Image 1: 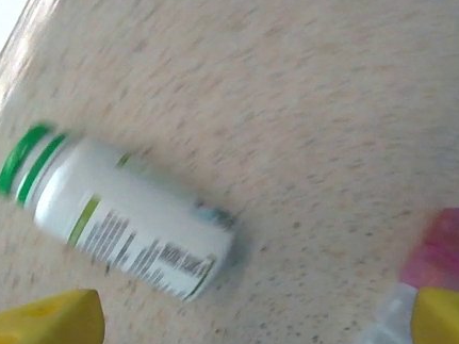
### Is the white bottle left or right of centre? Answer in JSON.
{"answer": "left"}

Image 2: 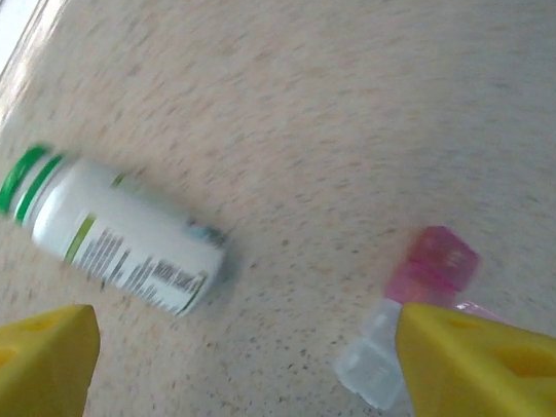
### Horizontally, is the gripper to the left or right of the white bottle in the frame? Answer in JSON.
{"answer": "right"}

